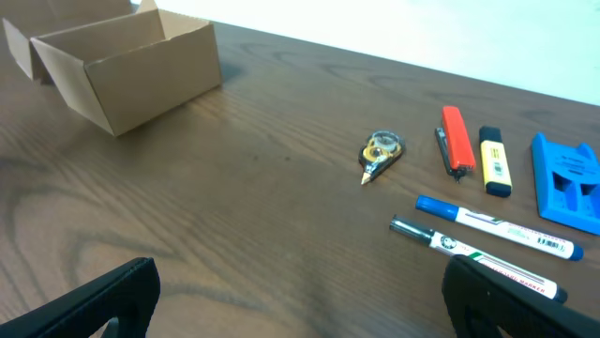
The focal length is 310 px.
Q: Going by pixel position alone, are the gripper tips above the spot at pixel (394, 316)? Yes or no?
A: Yes
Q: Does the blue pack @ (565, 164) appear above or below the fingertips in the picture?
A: Above
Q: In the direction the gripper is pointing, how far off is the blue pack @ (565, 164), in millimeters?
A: 225 mm
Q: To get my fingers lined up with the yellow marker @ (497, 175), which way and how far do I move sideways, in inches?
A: Right 8.5 in
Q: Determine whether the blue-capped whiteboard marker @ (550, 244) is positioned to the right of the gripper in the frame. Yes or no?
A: Yes
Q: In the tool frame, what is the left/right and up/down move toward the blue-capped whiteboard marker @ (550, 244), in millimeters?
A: Right 222 mm, down 100 mm
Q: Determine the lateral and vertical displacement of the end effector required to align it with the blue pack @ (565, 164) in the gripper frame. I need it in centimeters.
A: Right 28.6 cm, down 6.0 cm
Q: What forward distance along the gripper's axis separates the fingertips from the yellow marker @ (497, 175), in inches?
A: 8.9 in
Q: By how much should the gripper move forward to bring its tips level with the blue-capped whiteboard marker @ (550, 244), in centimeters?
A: 14.3 cm
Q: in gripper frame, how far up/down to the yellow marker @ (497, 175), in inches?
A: Down 2.9 in
